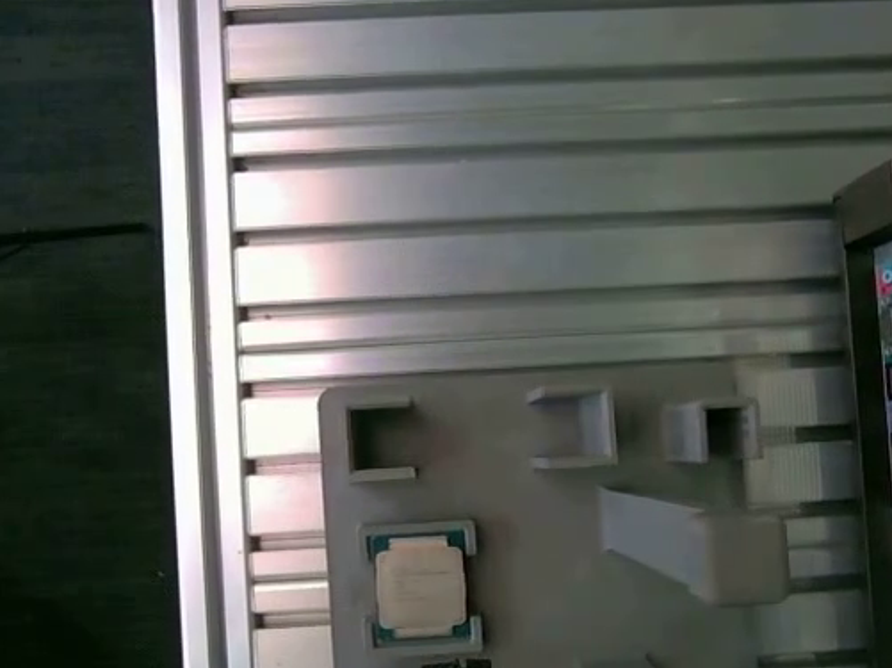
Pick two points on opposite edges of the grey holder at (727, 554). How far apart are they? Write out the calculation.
True size ≈ 2.7 cm
Edge pixels: (686, 587), (699, 508)
Apparent size = √((699 - 686)² + (587 - 508)²) = 80 px
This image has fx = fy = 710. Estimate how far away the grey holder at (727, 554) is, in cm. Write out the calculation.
Depth = focal length · true size / apparent size = 710 · 2.7 / 80 = 24.0 cm
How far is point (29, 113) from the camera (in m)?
1.23
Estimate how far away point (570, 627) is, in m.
0.36
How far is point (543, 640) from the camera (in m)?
0.36
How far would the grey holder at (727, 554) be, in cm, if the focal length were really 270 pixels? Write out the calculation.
Depth = focal length · true size / apparent size = 270 · 2.7 / 80 = 9.1 cm
